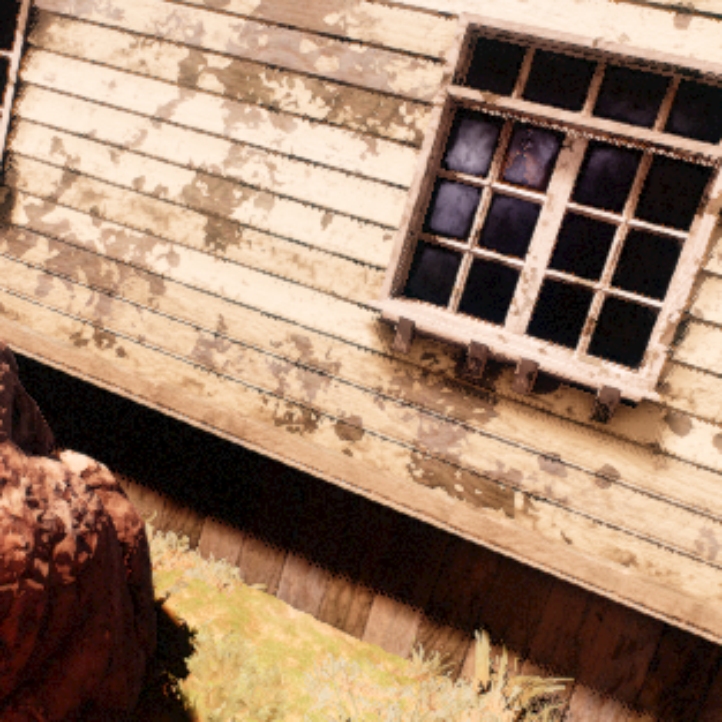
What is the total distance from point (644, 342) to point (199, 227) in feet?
8.13

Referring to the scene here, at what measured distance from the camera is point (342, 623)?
14.1ft

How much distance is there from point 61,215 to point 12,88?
82 centimetres

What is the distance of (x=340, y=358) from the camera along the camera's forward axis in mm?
3991

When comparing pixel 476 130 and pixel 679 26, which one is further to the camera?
pixel 476 130

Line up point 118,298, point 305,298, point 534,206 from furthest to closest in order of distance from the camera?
1. point 534,206
2. point 118,298
3. point 305,298

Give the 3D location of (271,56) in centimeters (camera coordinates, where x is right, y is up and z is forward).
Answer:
(-48, 163, 392)

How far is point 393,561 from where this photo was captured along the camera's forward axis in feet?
13.6

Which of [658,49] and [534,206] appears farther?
[534,206]

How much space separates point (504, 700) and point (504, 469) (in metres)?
1.18

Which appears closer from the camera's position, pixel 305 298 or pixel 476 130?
pixel 476 130

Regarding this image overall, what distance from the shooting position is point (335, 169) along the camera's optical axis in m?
3.88

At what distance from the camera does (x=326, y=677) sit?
149 inches

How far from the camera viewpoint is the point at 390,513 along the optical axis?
4114 millimetres

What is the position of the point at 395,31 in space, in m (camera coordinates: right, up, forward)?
(0.18, 1.67, 3.68)

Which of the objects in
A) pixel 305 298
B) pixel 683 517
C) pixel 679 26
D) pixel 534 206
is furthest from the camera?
pixel 534 206

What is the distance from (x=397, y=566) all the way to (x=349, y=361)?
1.18 meters

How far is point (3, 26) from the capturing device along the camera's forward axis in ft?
30.6

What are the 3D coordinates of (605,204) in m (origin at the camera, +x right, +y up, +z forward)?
(4.24, 2.73, 12.64)

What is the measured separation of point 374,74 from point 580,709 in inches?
136

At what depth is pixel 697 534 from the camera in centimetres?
347

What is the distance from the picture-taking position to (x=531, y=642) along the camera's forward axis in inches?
155

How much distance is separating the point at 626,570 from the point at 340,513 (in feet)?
5.09
